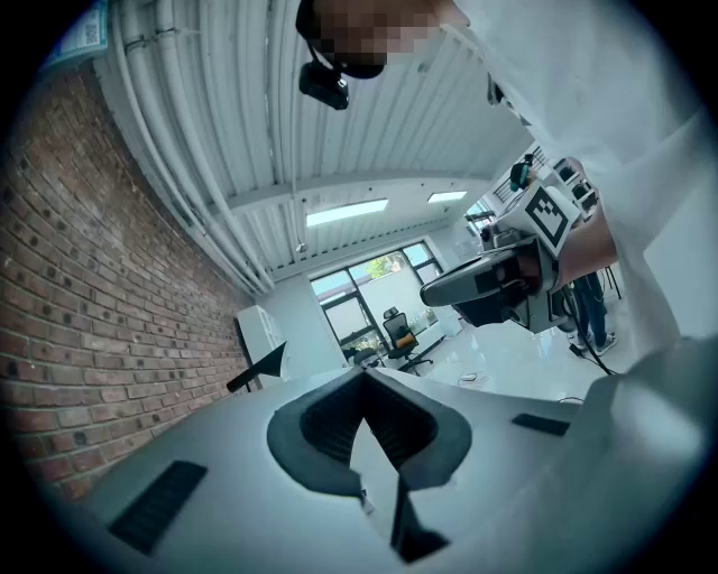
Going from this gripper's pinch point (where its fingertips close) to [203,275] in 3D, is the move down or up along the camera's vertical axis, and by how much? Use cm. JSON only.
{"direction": "up", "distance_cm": 15.2}

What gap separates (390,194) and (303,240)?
1625 millimetres

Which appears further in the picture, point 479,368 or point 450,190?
point 450,190

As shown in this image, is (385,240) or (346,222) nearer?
(346,222)

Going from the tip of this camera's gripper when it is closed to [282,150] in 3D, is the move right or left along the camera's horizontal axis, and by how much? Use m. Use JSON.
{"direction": "left", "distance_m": 0.731}

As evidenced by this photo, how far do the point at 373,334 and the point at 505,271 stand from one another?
3354 millimetres

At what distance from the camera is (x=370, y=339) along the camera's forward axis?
10.796 ft

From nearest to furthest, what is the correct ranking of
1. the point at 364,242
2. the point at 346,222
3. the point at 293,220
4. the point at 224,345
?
the point at 224,345
the point at 293,220
the point at 346,222
the point at 364,242

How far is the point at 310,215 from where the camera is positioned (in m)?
1.809

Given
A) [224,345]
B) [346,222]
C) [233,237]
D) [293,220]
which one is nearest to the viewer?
[224,345]

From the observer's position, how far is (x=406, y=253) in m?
4.061

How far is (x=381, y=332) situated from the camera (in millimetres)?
3376

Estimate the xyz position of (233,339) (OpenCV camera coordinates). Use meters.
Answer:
(-1.293, 0.547, 1.456)

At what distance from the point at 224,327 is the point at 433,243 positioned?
14.507ft

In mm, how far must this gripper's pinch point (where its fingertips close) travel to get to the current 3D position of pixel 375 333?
3373

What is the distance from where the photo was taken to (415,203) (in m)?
3.140

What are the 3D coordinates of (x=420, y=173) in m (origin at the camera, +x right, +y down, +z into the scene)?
(0.933, -1.770, 2.296)

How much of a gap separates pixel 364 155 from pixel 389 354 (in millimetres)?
3075

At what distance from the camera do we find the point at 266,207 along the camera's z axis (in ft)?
5.687

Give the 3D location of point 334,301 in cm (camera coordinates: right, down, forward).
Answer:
(-50.9, 30.3, 331.4)

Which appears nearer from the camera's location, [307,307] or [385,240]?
[307,307]

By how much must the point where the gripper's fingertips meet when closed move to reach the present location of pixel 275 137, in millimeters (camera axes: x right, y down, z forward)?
(-746, -1345, 987)

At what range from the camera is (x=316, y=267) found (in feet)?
10.566

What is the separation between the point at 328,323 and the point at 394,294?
1585mm

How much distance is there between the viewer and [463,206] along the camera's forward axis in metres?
3.711

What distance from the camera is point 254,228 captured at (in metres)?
1.884

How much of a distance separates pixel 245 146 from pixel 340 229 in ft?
6.337
